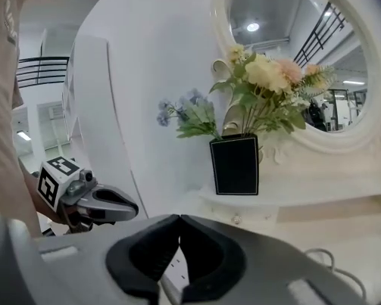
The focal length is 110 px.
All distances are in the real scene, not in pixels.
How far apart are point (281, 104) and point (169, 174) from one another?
516 millimetres

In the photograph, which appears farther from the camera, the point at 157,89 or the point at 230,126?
the point at 157,89

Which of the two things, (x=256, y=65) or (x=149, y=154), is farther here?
(x=149, y=154)

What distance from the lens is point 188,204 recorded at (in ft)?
1.256

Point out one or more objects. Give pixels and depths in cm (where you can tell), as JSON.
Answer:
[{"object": "white strip", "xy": [177, 263], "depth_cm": 17.0}, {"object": "round mirror", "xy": [286, 19]}]

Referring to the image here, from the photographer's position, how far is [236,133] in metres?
0.307

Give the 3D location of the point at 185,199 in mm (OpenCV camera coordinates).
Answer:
(-16, 182, 419)

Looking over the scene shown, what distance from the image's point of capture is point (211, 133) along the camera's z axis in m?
0.284

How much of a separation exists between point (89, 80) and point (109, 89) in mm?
160

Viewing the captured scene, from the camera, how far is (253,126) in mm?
230

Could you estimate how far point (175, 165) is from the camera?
1.705 feet

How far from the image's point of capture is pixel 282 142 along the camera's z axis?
0.849 ft

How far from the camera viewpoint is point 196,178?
18.70 inches

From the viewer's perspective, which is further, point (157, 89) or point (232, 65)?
point (157, 89)

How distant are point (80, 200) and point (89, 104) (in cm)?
74.3

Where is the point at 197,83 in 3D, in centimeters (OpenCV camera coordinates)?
(2.9, -23.8, 36.5)

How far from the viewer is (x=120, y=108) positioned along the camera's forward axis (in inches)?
26.43

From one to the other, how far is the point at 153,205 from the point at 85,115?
760 mm
